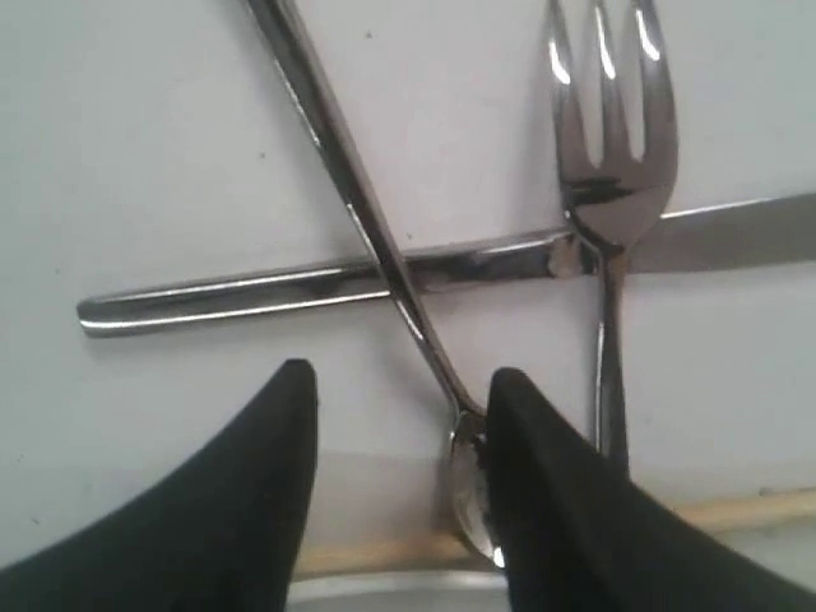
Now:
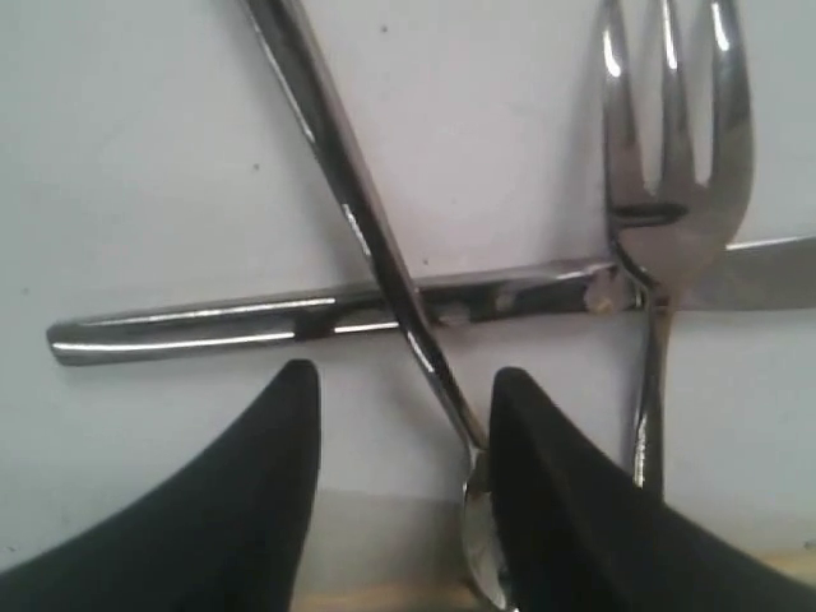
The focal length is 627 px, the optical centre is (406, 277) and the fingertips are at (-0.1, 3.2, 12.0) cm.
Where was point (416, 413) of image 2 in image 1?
[408, 375]
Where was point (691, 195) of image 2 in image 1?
[630, 170]
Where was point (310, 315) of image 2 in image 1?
[313, 286]
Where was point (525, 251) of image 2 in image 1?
[495, 222]
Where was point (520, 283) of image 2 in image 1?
[492, 253]
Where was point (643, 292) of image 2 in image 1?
[597, 258]
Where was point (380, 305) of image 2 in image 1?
[373, 275]
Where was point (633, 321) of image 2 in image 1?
[590, 285]
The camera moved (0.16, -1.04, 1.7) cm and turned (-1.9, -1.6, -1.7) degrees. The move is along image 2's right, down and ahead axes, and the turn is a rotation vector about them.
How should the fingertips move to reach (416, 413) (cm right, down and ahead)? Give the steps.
In image 1: (408, 375)
Lens distortion: small
With the camera's turn undone = (408, 375) rotated by (1.9, 1.6, 1.7) degrees = (423, 354)
Disparity in y = 354 − 413 = -59 px
Pixels from centre = 354 − 277 = 77 px
Depth = (focal length × move down − pixels from centre × move ahead) / disparity = (627 × (-1.04) − 77 × 1.7) / (-59) = (-652.08 − 130.9) / (-59) = -782.98 / (-59) = 13.3 cm
Right of the camera = (x − centre x) × depth / focal length = (416 − 406) × 13.3 / 627 = 0.2 cm
Down from the camera = (y − centre y) × depth / focal length = (413 − 277) × 13.3 / 627 = 2.9 cm
From the fingertips = (right, down, depth) − fingertips = (0.2, 2.9, 13.3) − (-0.1, 3.2, 12.0) = (0.3, -0.3, 1.3) cm
Between the fingers? maybe
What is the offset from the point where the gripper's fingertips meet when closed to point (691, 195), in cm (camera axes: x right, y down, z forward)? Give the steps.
In image 1: (630, 170)
Lens distortion: small
With the camera's turn undone = (630, 170) rotated by (1.9, 1.6, 1.7) degrees = (655, 154)
Disparity in y = 154 − 195 = -41 px
Pixels from centre = 154 − 277 = -123 px
Depth = (focal length × move down − pixels from centre × move ahead) / disparity = (627 × (-1.04) − (-123) × 1.7) / (-41) = (-652.08 − (-209.1)) / (-41) = -442.98 / (-41) = 10.8 cm
Right of the camera = (x − centre x) × depth / focal length = (691 − 406) × 10.8 / 627 = 4.9 cm
Down from the camera = (y − centre y) × depth / focal length = (195 − 277) × 10.8 / 627 = -1.4 cm
From the fingertips = (right, down, depth) − fingertips = (4.9, -1.4, 10.8) − (-0.1, 3.2, 12.0) = (5.0, -4.6, -1.2) cm
Between the fingers? no
